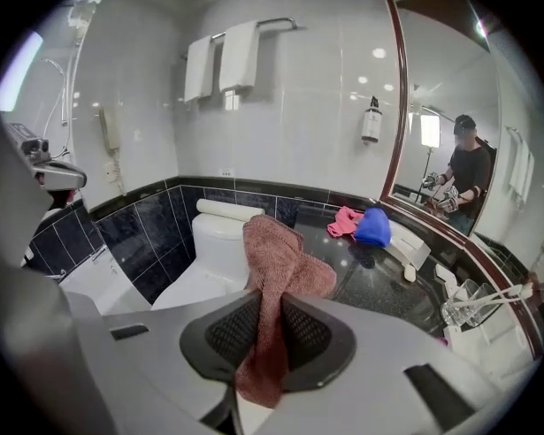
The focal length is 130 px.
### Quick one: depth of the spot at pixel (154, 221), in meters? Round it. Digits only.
0.66

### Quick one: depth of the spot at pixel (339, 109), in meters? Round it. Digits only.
0.40

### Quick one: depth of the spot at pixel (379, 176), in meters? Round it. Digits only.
0.45

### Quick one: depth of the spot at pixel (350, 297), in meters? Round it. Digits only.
0.22

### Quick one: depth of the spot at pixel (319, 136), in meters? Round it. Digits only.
0.47

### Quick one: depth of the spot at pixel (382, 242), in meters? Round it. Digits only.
0.30

